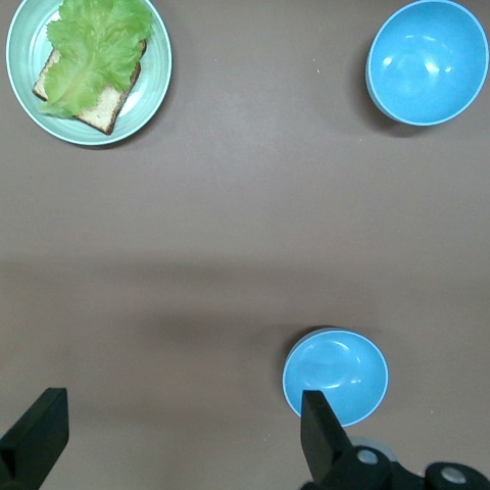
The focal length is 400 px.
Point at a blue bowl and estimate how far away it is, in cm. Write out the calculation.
Location: (338, 362)
Edge pixels: (286, 363), (386, 388)
Span in the image = √((386 − 286)² + (388 − 363)²) = 103 px
Real span ≈ 13.0 cm
Depth = focal length × real span ÷ span in the image = 400 × 13.0 ÷ 103 = 50.5 cm
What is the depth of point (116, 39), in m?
0.466
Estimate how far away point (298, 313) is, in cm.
54.6
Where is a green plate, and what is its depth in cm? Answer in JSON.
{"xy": [28, 43], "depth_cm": 48.7}
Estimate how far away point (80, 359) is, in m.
0.563
